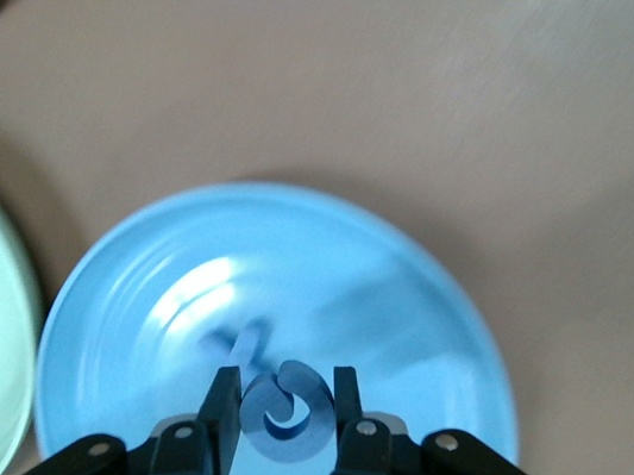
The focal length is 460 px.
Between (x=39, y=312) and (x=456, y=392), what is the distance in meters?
0.20

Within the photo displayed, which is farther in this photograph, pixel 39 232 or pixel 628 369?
pixel 39 232

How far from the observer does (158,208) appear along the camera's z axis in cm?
19.0

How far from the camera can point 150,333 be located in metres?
0.21

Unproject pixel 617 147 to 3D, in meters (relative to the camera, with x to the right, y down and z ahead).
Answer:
(0.118, -0.036, 0.178)

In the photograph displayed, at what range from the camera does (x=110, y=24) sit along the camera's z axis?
206mm

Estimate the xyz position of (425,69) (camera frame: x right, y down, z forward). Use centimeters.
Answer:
(4.4, -6.9, 18.6)

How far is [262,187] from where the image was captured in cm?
19.2

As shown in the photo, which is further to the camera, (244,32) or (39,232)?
(39,232)

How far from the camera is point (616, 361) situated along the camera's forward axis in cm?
19.1

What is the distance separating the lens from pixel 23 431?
0.21 m

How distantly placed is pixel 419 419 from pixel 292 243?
0.09m

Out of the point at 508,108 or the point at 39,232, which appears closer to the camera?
the point at 508,108

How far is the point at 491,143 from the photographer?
18.6 centimetres

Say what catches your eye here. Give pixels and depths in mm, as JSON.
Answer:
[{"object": "blue plate", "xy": [409, 291], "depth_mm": 195}, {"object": "blue curled letter", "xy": [284, 410], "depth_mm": 147}]

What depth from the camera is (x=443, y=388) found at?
19.9 cm

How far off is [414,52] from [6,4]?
0.632 feet

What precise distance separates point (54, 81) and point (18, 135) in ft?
0.11
